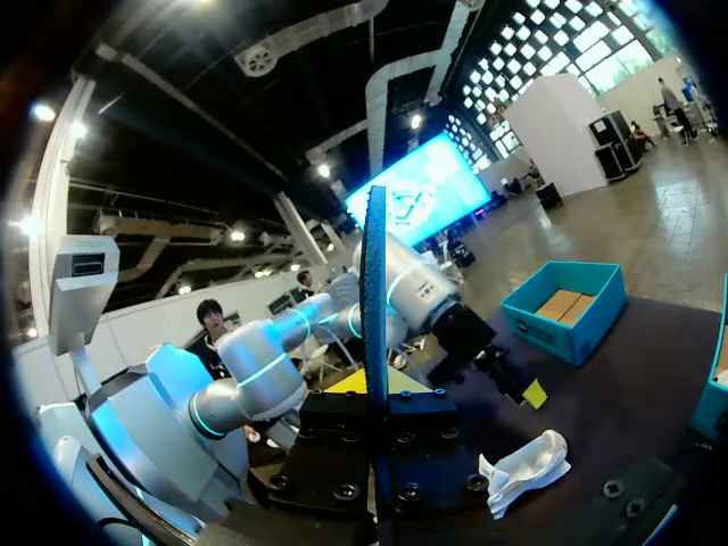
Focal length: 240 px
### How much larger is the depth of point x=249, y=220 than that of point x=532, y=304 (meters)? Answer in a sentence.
Point x=249, y=220 is farther by 5.30 m.

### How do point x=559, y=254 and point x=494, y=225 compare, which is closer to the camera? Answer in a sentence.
Point x=559, y=254 sits closer.

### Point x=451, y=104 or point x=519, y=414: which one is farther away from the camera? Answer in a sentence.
I'd go with point x=451, y=104.

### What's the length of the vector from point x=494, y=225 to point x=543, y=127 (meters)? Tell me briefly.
2.98 m or so.

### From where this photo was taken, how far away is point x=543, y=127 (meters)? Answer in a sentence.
Its depth is about 3.55 m.

